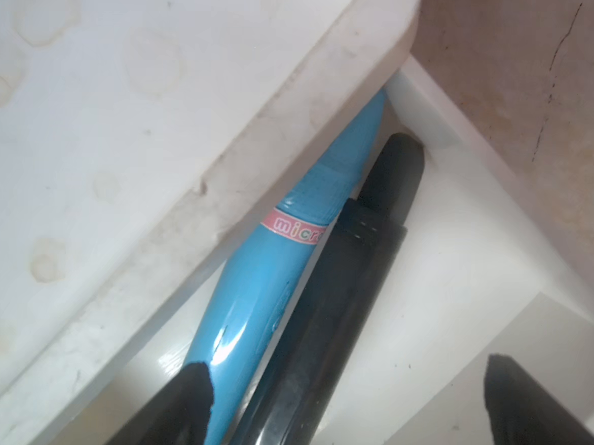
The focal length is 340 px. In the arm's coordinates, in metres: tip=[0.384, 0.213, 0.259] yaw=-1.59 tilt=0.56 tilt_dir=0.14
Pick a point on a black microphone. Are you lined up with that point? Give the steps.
Black microphone: pixel (329, 319)
Where the gripper would land: (358, 330)
Offset right in the picture: about -0.013 m
Offset up in the picture: about 0.006 m
Picture right, in the arm's axes = (cos(yaw), sin(yaw)) = (cos(-1.59), sin(-1.59)) = (-0.019, -1.000)
Picture up, in the arm's axes = (-sin(yaw), cos(yaw)) = (1.000, -0.019)
Move = offset right * picture right + offset up * picture up = -0.013 * (-0.019, -1.000) + 0.006 * (1.000, -0.019) = (0.006, 0.013) m
Goal = tip + move = (0.384, 0.213) + (0.006, 0.013) = (0.390, 0.226) m
Length of the move = sqrt(0.006^2 + 0.013^2) = 0.014 m
Lined up (within 0.02 m)? 0.014 < 0.02, so yes
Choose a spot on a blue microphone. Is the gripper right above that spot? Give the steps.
Blue microphone: pixel (266, 276)
Where the gripper would land: (358, 330)
Offset right in the picture: about -0.038 m
Offset up in the picture: about 0.024 m
Picture right, in the arm's axes = (cos(yaw), sin(yaw)) = (cos(-1.59), sin(-1.59)) = (-0.019, -1.000)
Picture up, in the arm's axes = (-sin(yaw), cos(yaw)) = (1.000, -0.019)
Move = offset right * picture right + offset up * picture up = -0.038 * (-0.019, -1.000) + 0.024 * (1.000, -0.019) = (0.025, 0.038) m
Goal = tip + move = (0.384, 0.213) + (0.025, 0.038) = (0.409, 0.251) m
Length of the move = sqrt(0.025^2 + 0.038^2) = 0.045 m
Lined up (within 0.02 m)? 0.045 >= 0.02, so no
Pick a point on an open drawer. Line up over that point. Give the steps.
Open drawer: pixel (461, 266)
Where the gripper would land: (358, 330)
Offset right in the picture: about 0.050 m
Offset up in the picture: about 0.026 m
Picture right, in the arm's axes = (cos(yaw), sin(yaw)) = (cos(-1.59), sin(-1.59)) = (-0.019, -1.000)
Picture up, in the arm's axes = (-sin(yaw), cos(yaw)) = (1.000, -0.019)
Move = offset right * picture right + offset up * picture up = 0.050 * (-0.019, -1.000) + 0.026 * (1.000, -0.019) = (0.025, -0.050) m
Goal = tip + move = (0.384, 0.213) + (0.025, -0.050) = (0.409, 0.163) m
Length of the move = sqrt(0.025^2 + (-0.050)^2) = 0.056 m
Lined up to begin with (within 0.02 m)? 0.056 >= 0.02, so no
